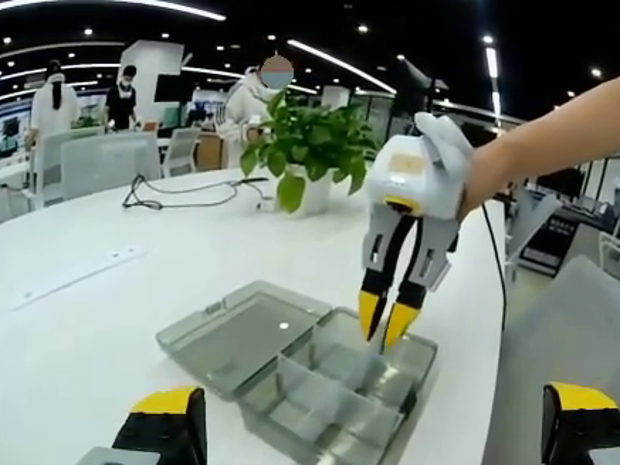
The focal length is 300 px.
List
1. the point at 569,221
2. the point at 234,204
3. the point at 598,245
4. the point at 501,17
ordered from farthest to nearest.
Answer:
the point at 501,17 > the point at 569,221 > the point at 598,245 > the point at 234,204

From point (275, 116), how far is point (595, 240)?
2805 mm

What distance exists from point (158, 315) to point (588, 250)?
307.0 centimetres

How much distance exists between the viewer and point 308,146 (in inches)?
26.89

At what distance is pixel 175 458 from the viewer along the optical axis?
0.190 ft

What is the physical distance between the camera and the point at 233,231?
618 mm

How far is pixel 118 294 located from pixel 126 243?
0.190m

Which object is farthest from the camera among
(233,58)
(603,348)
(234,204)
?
(233,58)

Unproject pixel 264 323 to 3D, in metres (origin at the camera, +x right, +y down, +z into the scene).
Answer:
(-0.051, 0.096, 0.309)

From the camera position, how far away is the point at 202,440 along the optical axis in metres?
0.079

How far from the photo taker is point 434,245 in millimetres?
240

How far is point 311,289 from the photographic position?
427 mm

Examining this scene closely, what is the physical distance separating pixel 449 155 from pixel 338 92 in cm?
592.0

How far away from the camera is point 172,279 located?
41.5 cm

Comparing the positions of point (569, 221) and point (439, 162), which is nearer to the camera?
point (439, 162)

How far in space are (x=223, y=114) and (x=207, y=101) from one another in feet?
13.921

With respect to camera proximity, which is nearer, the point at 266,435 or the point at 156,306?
the point at 266,435

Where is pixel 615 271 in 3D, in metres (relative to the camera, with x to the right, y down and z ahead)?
(2.296, 0.242, 1.371)

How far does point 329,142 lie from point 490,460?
0.652 meters

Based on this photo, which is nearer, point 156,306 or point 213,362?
point 213,362

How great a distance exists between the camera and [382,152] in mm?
213

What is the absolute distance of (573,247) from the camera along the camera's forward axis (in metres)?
1.995

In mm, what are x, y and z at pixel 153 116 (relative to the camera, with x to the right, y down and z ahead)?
(-2773, -1995, 4397)
